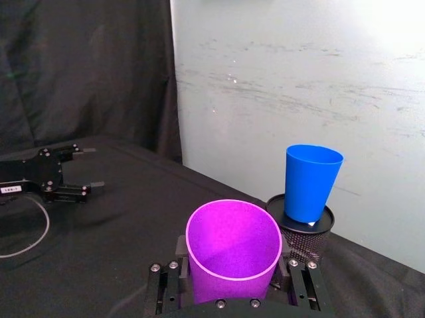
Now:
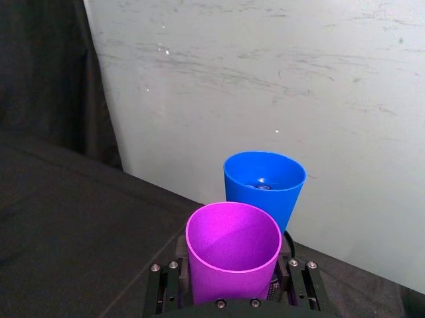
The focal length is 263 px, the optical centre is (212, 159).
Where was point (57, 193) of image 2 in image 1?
[146, 179]
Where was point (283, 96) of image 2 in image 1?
[333, 120]
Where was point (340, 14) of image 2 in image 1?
[386, 55]
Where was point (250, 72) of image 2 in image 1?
[304, 99]
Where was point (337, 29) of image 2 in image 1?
[382, 66]
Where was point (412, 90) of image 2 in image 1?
out of view
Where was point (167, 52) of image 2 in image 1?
[234, 81]
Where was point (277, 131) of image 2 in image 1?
hidden
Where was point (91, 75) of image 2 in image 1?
[170, 97]
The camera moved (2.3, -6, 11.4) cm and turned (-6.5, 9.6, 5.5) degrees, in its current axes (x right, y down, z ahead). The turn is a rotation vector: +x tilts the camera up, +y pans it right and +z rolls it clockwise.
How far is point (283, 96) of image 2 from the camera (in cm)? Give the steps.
Same point in image 1: (333, 120)
Lens distortion: small
With the camera's turn undone = (333, 120) rotated by (6.5, -9.6, -5.5) degrees = (280, 83)
Disparity in y = 83 - 96 = -13 px
Pixels from centre = 83 - 159 = -76 px
Depth = (focal length * move down - pixels from centre * move ahead) / disparity = (263 * (-6) - (-76) * 11.4) / (-13) = (-1578 - (-866.4)) / (-13) = -711.6 / (-13) = 54.7 cm
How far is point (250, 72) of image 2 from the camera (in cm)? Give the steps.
Same point in image 1: (304, 99)
Lens distortion: small
With the camera's turn undone = (304, 99) rotated by (6.5, -9.6, -5.5) degrees = (252, 63)
Disparity in y = 63 - 72 = -9 px, too small to triangulate
Depth by eye: about 57.2 cm
